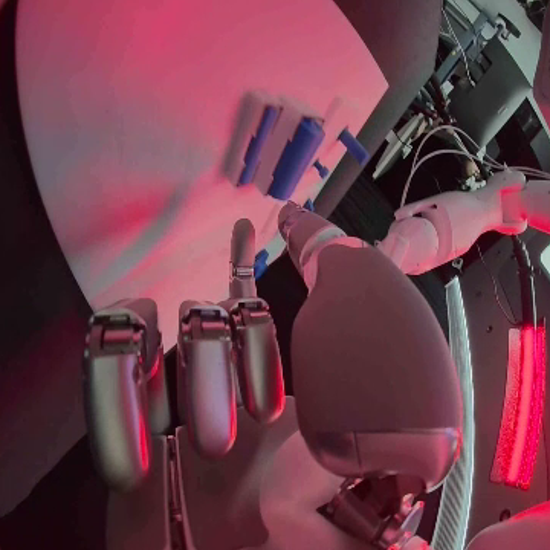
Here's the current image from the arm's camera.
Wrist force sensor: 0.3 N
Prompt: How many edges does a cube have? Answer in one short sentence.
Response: A cube has twelve edges.

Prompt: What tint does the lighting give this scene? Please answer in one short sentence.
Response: The lighting gives much of the scene a pinkish-red tint.

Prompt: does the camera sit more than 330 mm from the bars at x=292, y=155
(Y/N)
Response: N

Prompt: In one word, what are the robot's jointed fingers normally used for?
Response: Grasping

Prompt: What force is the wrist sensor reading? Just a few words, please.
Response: 0.3 N

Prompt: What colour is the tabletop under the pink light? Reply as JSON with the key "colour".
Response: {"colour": "white"}

